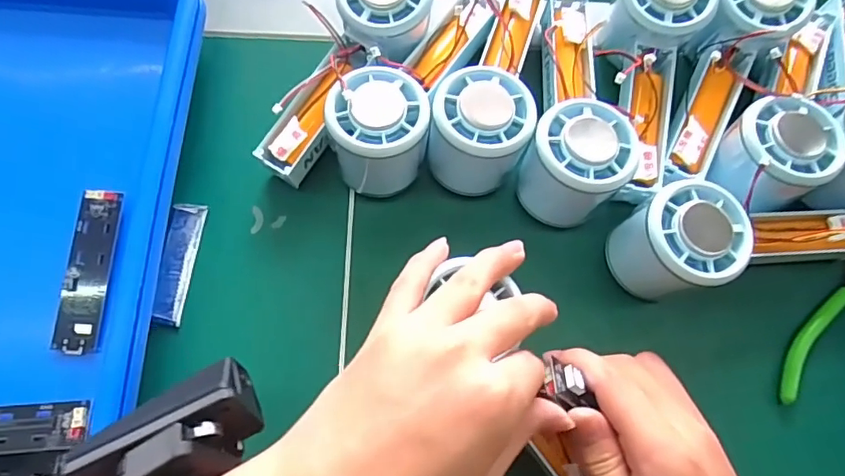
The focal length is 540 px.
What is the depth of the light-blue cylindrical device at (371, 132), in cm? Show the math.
Opposite edges: (376, 66), (376, 197)
Physical size ≈ 7.9 cm
Size in pixels = 197 − 66 = 131 px
Distance = focal length × physical size / size in pixels = 540 × 7.9 / 131 = 32.6 cm
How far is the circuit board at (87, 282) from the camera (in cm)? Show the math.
Opposite edges: (103, 190), (72, 354)
Physical size ≈ 9.4 cm
Size in pixels = √((103 − 72)² + (354 − 190)²) = 167 px
Distance = focal length × physical size / size in pixels = 540 × 9.4 / 167 = 30.4 cm
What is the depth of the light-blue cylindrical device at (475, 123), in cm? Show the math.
Opposite edges: (481, 65), (481, 195)
Physical size ≈ 7.8 cm
Size in pixels = 195 − 65 = 130 px
Distance = focal length × physical size / size in pixels = 540 × 7.8 / 130 = 32.4 cm
